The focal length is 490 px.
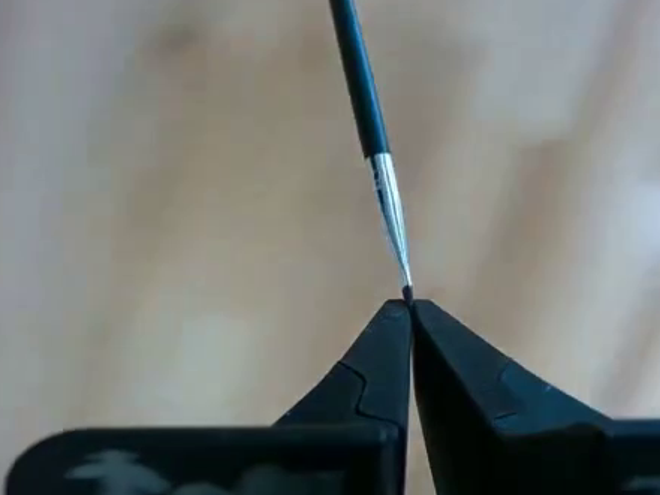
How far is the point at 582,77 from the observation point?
6.64 inches

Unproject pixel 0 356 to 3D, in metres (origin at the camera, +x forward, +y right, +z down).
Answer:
(0.172, -0.110, 0.037)

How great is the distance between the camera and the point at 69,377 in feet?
0.583

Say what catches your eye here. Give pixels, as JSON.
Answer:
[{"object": "brush", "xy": [362, 97]}]

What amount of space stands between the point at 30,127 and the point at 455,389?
5.81 inches

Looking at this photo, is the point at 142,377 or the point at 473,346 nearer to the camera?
the point at 473,346

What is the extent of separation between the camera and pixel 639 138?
0.585 ft

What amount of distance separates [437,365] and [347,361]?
0.053 feet

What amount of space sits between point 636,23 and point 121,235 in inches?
7.68

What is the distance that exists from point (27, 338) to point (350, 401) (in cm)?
15.1

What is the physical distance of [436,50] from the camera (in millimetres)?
160

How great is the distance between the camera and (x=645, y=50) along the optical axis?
169 mm

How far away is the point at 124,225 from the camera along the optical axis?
0.165 meters

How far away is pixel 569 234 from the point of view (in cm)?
18.6

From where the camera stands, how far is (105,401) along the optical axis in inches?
7.17

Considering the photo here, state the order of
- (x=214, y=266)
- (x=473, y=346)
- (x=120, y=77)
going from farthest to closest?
(x=214, y=266), (x=120, y=77), (x=473, y=346)

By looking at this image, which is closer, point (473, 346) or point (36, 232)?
point (473, 346)

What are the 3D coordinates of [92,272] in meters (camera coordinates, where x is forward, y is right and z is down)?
(0.168, -0.078, 0.008)
